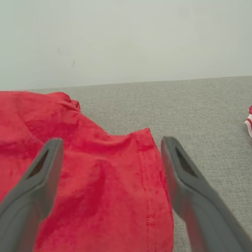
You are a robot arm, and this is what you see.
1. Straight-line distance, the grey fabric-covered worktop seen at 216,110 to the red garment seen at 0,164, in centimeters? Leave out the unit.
28.0
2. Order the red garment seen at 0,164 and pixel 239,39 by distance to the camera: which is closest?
red garment seen at 0,164
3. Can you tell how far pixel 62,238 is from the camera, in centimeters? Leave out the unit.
19.2
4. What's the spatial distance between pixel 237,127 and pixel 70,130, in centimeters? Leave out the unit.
20.5
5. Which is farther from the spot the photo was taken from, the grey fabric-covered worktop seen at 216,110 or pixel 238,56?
pixel 238,56
